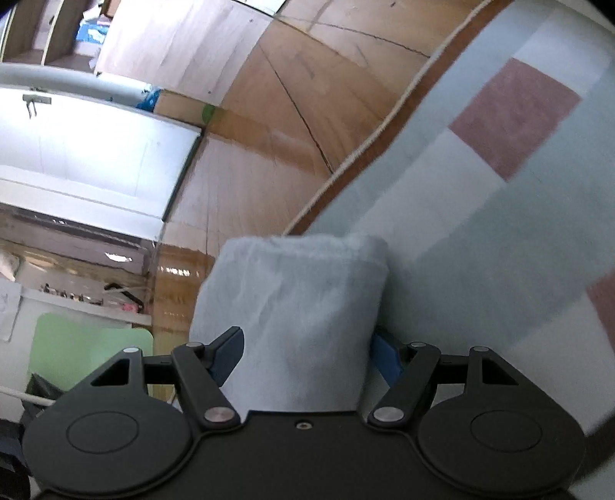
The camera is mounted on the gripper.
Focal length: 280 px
1. Camera distance of the spot at (161,149)? Tell me briefly.
The distance from the camera to the spot at (161,149) is 119.6 cm.
2. What depth would a depth sensor at the camera report for the spot at (189,305)? Tell me briefly.
Relative to the camera, the spot at (189,305) sits at a depth of 56.0 cm.
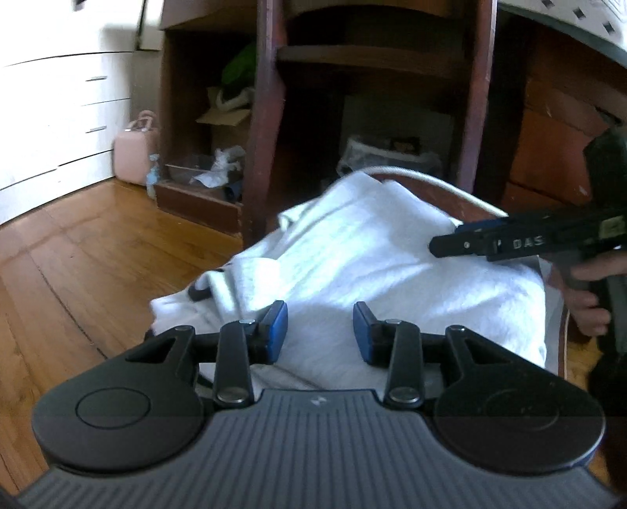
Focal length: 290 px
3. Camera distance of the spot at (175,16)? Tell me briefly.
The distance from the camera to the spot at (175,16) is 51.7 cm.
4. What depth would a depth sensor at the camera report for the spot at (95,112)? Tell me briefly.
Relative to the camera, the spot at (95,112) sits at a depth of 80.5 cm.
